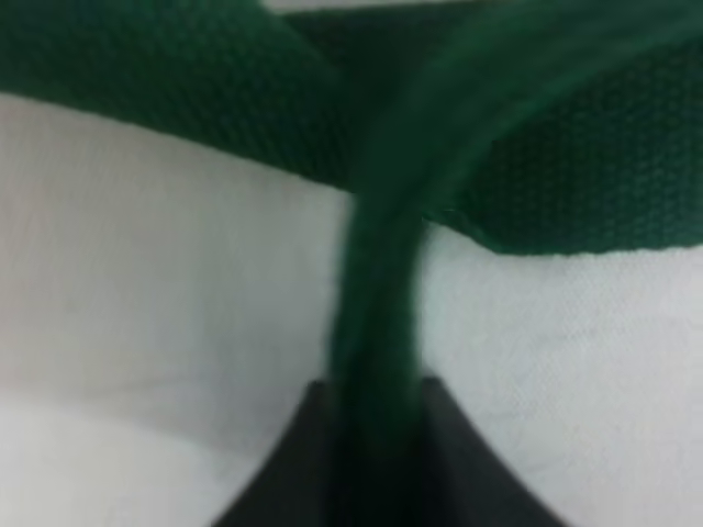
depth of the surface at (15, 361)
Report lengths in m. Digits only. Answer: 0.107
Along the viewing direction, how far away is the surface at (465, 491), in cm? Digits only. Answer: 8.5
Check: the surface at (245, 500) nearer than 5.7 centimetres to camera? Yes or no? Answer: No
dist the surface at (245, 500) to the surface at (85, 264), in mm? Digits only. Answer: 44
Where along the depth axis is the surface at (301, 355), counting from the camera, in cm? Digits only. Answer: 10.9
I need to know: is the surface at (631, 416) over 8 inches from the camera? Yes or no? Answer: No
